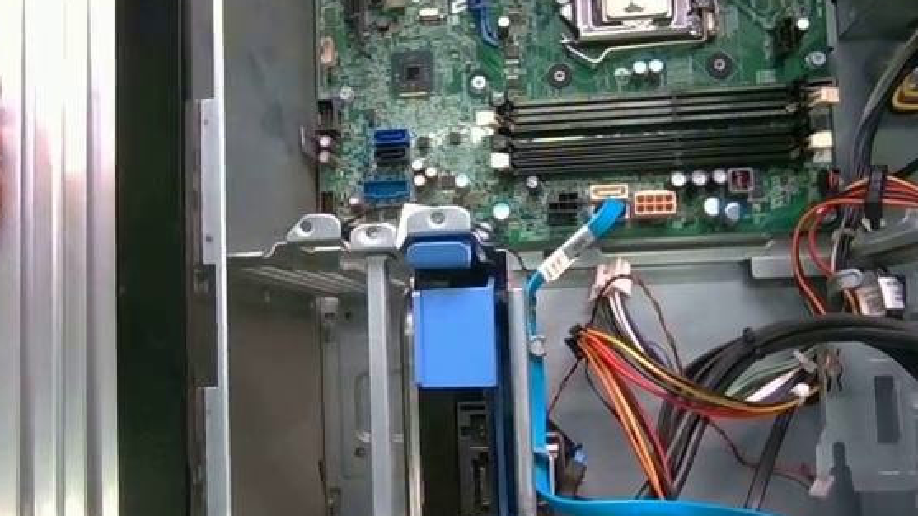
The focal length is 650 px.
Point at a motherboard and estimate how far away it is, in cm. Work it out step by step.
Pixel: (531, 61)
Edge pixels: (318, 73), (829, 73)
Span in pixels = 829 - 318 = 511 px
Real span ≈ 24.7 cm
Distance = focal length × real span / span in pixels = 650 × 24.7 / 511 = 31.4 cm
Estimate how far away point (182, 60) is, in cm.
17.1
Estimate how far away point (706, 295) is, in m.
0.32
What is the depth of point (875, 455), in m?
0.25
